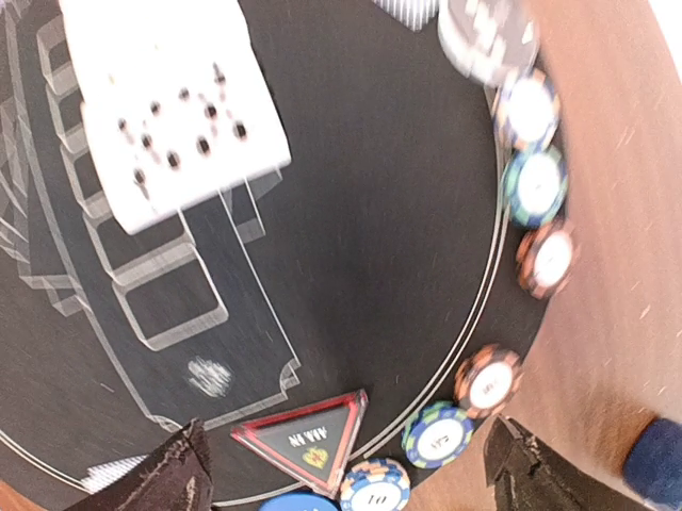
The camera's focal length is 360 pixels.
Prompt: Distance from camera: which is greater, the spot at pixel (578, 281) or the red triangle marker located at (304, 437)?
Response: the spot at pixel (578, 281)

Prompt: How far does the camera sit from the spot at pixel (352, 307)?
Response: around 173 mm

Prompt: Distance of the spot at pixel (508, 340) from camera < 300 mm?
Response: yes

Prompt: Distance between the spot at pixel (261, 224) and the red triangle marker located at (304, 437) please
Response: around 108 mm

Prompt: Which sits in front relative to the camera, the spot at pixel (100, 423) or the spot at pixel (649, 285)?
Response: the spot at pixel (100, 423)

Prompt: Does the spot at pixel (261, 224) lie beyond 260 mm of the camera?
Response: no

